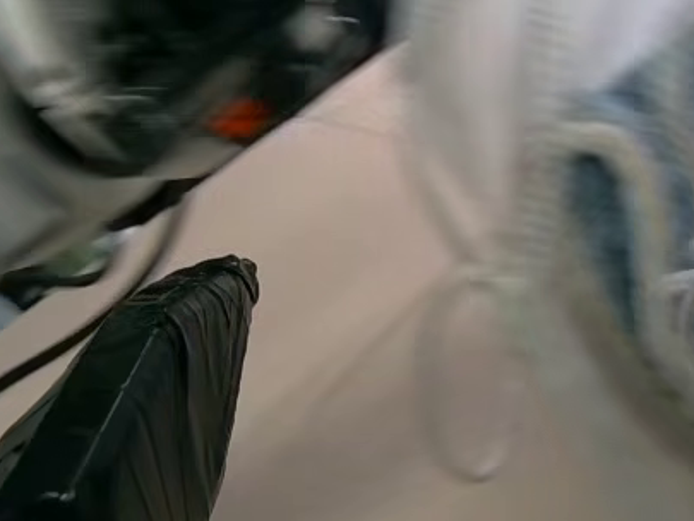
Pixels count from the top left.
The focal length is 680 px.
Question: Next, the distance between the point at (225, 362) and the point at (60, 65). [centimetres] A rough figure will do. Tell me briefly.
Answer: The distance from the point at (225, 362) to the point at (60, 65) is 7 cm.

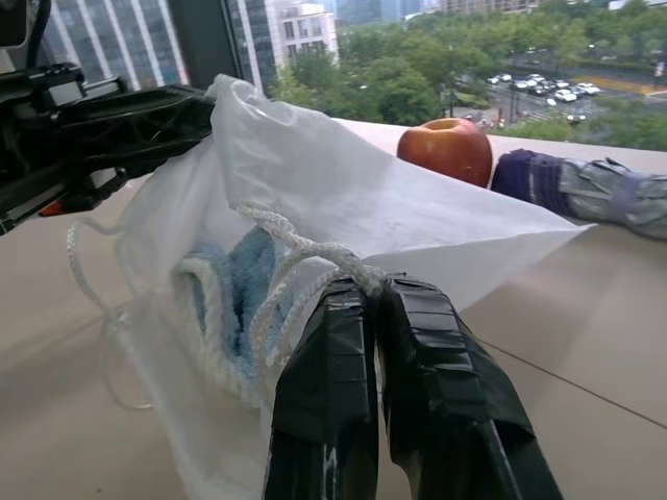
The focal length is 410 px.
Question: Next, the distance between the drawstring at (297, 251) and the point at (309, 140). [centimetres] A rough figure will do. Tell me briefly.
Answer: The distance from the drawstring at (297, 251) to the point at (309, 140) is 6 cm.

